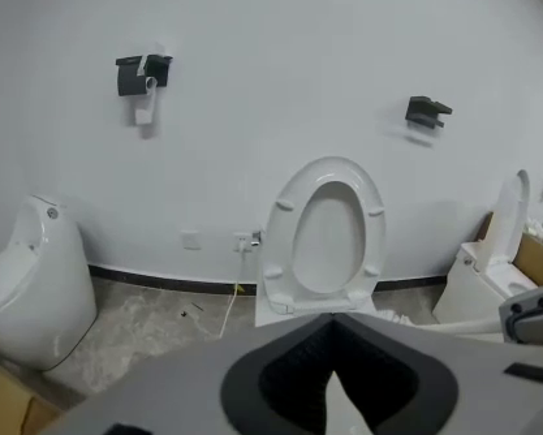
1. Which one is closer up, the spot at (163,309) or the spot at (350,103)? Reply in plain English.
The spot at (350,103) is closer.
2. Say the depth of the spot at (155,293). Use millimetres. Reply in plain English.
Somewhere near 1047 millimeters.
3. What's the depth to the spot at (317,253) (millimetres)? Reply in plain English.
The camera is 555 millimeters from the spot at (317,253).
4. Camera-wise, the spot at (435,140) or the spot at (451,206), which is closer? Reply in plain English.
The spot at (435,140) sits closer.
5. The spot at (408,315) is less than 1300 millimeters from camera, true?
yes
6. The spot at (163,309) to the spot at (435,140), how far (millimetres)? Reply in plain English.
Roughly 1568 millimeters.
